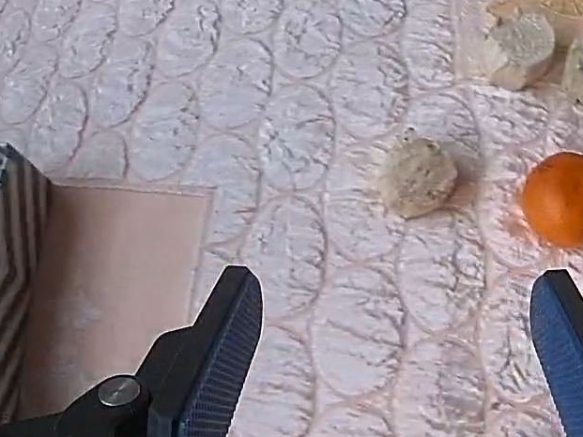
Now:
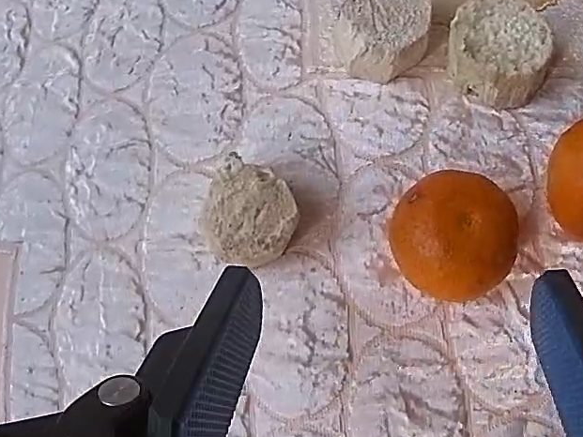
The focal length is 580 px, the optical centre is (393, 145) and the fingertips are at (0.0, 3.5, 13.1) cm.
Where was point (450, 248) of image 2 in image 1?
[568, 203]
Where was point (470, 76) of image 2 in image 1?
[581, 89]
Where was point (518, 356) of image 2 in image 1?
out of view
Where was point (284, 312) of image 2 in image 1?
[438, 250]
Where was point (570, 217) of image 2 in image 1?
out of view
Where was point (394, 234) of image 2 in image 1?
[522, 198]
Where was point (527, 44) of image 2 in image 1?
out of view
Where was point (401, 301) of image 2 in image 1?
[523, 248]
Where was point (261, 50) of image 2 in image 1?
[422, 58]
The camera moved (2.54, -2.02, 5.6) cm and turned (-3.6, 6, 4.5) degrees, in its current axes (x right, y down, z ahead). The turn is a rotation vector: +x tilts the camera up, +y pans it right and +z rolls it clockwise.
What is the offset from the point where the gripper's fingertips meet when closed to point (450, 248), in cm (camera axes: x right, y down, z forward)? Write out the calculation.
In image 1: (568, 203)
Lens distortion: small
Corrected for the turn = (568, 203) rotated by (3.6, -6, -4.5) degrees = (506, 154)
Disparity in y = 154 - 248 = -94 px
Pixels from centre = 154 - 145 = 9 px
Depth = (focal length * move down - pixels from centre * move ahead) / disparity = (580 * (-2.02) - 9 * 5.6) / (-94) = (-1171.6 - 50.4) / (-94) = -1222 / (-94) = 13.0 cm
Right of the camera = (x - centre x) * depth / focal length = (450 - 393) * 13.0 / 580 = 1.3 cm
Down from the camera = (y - centre y) * depth / focal length = (248 - 145) * 13.0 / 580 = 2.3 cm
Offset = (right, down, depth) - fingertips = (1.3, 2.3, 13.0) - (0.0, 3.5, 13.1) = (1.3, -1.2, -0.1) cm
Between the fingers? maybe
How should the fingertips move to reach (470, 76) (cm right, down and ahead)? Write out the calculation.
In image 1: (581, 89)
Lens distortion: too large to triangulate
Depth by eye ~ 16.5 cm
Right of the camera = (x - centre x) * depth / focal length = (470 - 393) * 16.5 / 580 = 2.2 cm
Down from the camera = (y - centre y) * depth / focal length = (76 - 145) * 16.5 / 580 = -2.0 cm
Offset = (right, down, depth) - fingertips = (2.2, -2.0, 16.5) - (0.0, 3.5, 13.1) = (2.2, -5.5, 3.4) cm
Between the fingers? no
